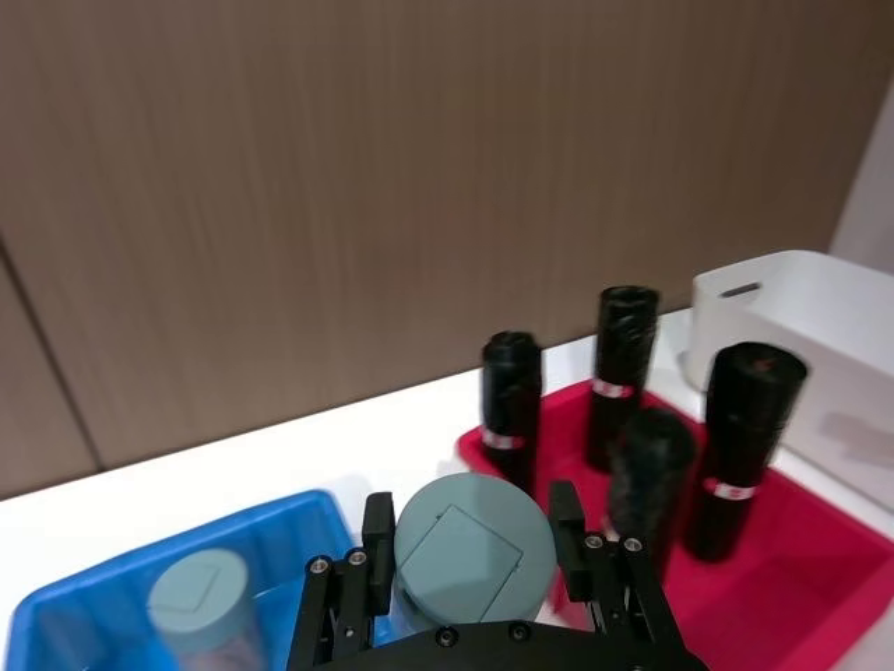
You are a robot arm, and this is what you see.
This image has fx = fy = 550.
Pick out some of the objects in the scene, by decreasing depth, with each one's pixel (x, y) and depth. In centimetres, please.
- white plastic bin: [837, 315], 61.4 cm
- black bottle: [627, 315], 40.4 cm
- red plastic tray: [805, 579], 37.9 cm
- black bottle: [511, 373], 35.4 cm
- black bottle: [753, 389], 32.6 cm
- blue plastic tray: [95, 618], 32.0 cm
- black bottle: [653, 462], 27.0 cm

